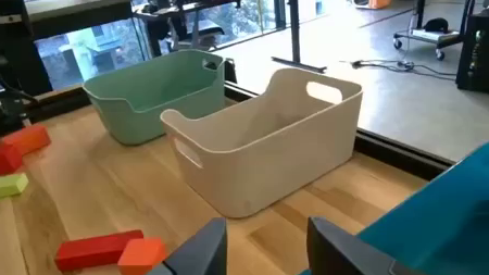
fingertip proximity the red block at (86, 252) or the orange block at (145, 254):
the orange block
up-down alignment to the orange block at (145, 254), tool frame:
down: 0.11 metres
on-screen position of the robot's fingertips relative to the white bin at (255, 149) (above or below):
below
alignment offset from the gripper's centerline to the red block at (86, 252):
left: 0.15 metres; down: 0.12 metres
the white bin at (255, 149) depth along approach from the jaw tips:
0.20 metres
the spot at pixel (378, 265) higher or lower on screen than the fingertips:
lower
